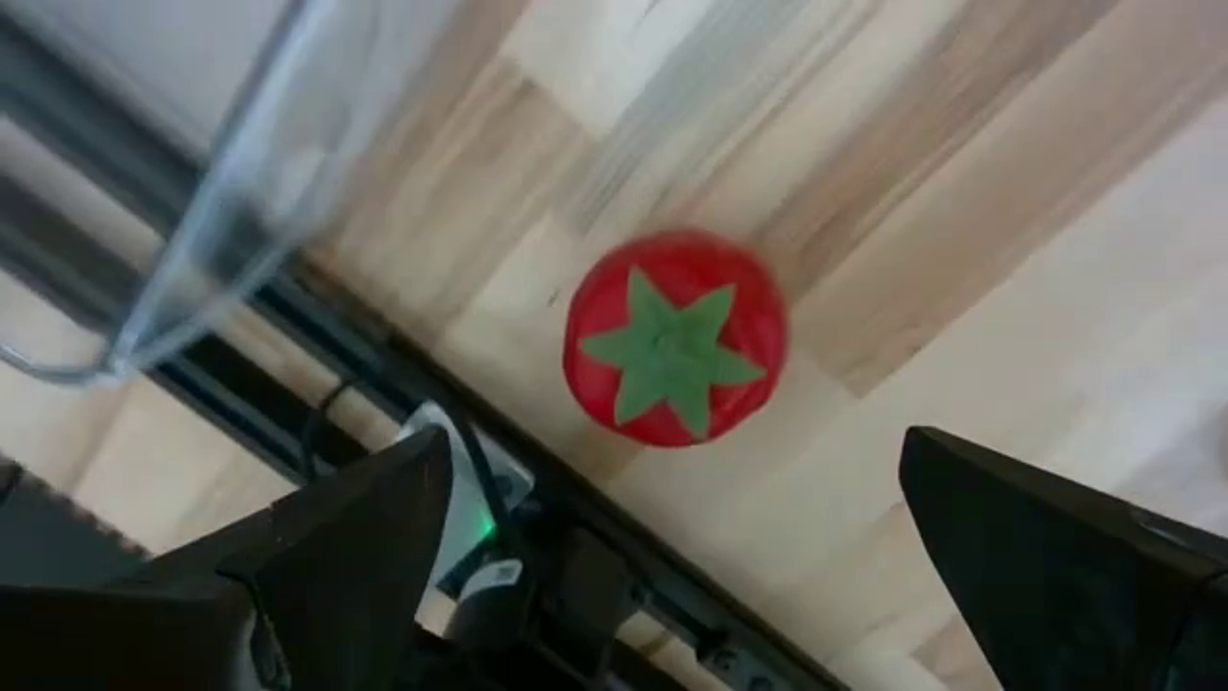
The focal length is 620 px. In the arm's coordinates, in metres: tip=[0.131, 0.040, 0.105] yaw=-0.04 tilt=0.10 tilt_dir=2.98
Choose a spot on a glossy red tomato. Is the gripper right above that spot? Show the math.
Glossy red tomato: at (676, 340)
Where the gripper would land: (680, 350)
Error right in the image ~ -0.002 m
Error up in the image ~ 0.002 m
Image right, in the arm's axes = (cos(yaw), sin(yaw)) = (cos(-0.04), sin(-0.04)) = (0.999, -0.040)
Image up, in the arm's axes = (-sin(yaw), cos(yaw)) = (0.040, 0.999)
Move = error right * image right + error up * image up = -0.002 * (0.999, -0.040) + 0.002 * (0.040, 0.999) = (-0.002, 0.002) m
Target = tip + move = (0.131, 0.040) + (-0.002, 0.002) = (0.129, 0.042) m
Length of the move = sqrt((-0.002)**2 + 0.002**2) = 0.003 m
Lined up (within 0.02 m)? 0.003 < 0.02, so yes
